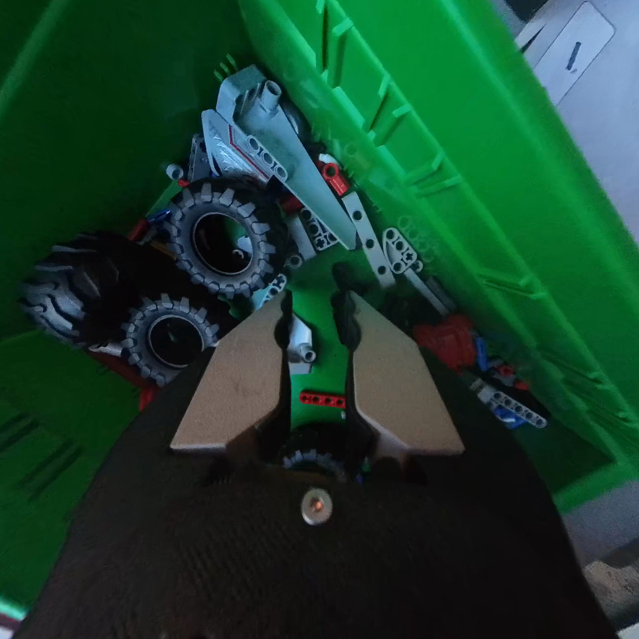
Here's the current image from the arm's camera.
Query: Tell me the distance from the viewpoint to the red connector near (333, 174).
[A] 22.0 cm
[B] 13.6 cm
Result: [B] 13.6 cm
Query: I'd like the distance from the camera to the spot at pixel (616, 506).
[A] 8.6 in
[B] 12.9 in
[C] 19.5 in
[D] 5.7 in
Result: [A] 8.6 in
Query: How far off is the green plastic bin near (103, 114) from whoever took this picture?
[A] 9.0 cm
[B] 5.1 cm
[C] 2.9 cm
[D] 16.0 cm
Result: [A] 9.0 cm
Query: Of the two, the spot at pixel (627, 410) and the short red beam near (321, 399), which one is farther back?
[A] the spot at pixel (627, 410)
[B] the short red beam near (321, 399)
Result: [B] the short red beam near (321, 399)
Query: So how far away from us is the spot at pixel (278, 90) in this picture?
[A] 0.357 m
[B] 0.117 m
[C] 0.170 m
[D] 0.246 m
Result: [B] 0.117 m
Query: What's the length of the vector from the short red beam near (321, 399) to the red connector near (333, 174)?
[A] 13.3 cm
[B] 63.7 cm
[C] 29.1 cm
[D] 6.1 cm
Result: [A] 13.3 cm
